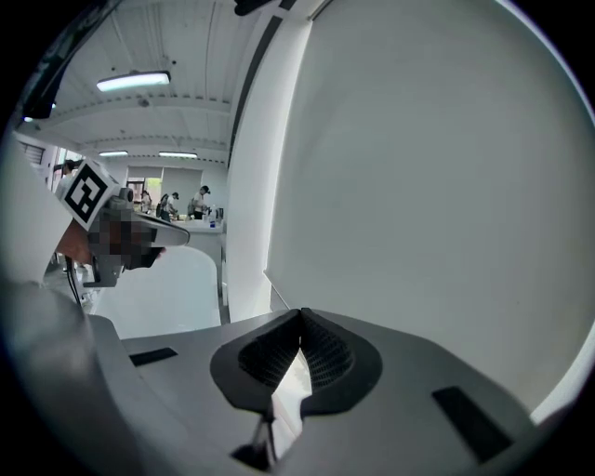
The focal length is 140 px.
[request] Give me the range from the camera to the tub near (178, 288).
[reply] 30.3 inches
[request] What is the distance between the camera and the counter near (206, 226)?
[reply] 55.0 inches
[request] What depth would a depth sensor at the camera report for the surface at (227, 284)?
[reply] 23.2 inches
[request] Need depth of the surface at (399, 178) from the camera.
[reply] 6.0 inches
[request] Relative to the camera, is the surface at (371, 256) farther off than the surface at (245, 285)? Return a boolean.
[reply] false
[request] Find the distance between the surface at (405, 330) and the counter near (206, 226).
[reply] 68.0 inches
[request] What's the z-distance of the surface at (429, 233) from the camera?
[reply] 4.9 inches
